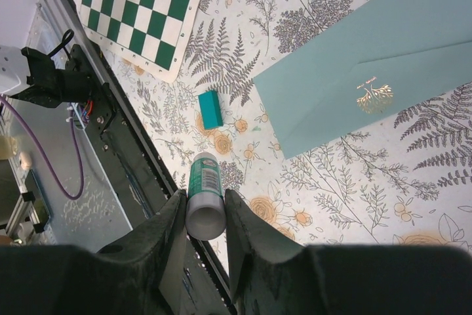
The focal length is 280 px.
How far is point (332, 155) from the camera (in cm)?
30.9
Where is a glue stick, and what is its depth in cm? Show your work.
Location: (206, 216)
Opposite edges: (188, 196), (221, 196)
Size in the image = 221 - 188 = 33 px
Physical size ≈ 1.5 cm
Depth = focal length × physical size / size in the image = 280 × 1.5 / 33 = 12.7 cm
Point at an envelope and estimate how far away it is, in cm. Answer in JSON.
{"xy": [396, 55], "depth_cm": 26.3}
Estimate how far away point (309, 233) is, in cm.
33.3
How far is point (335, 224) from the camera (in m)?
0.315
